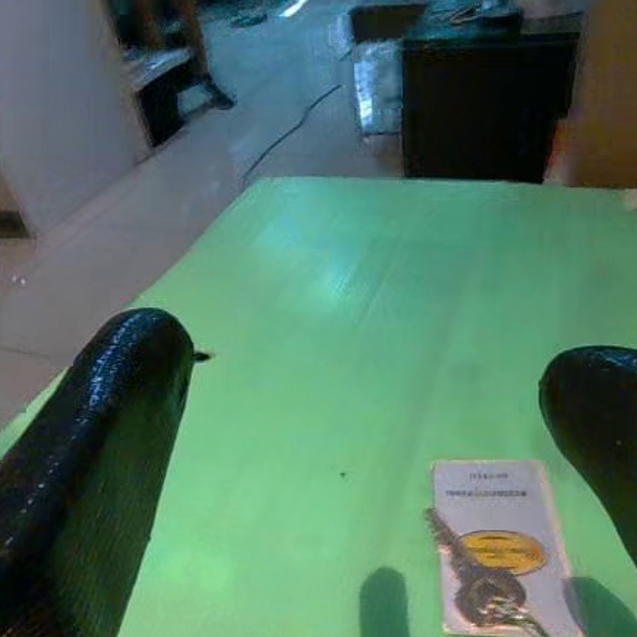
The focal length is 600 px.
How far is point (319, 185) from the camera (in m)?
0.532
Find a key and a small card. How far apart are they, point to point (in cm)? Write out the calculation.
Key: at (492, 596), depth ~ 21.4 cm
Small card: at (495, 503), depth ~ 24.5 cm
Difference across the image ~ 2.6 cm
Depth difference = 24.5 - 21.4 = 3.1 cm
Straight-line distance = sqrt(difference across the image**2 + depth difference**2) = sqrt(2.6**2 + 3.1**2) = 4.0 cm
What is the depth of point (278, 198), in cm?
51.7
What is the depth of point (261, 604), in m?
0.222
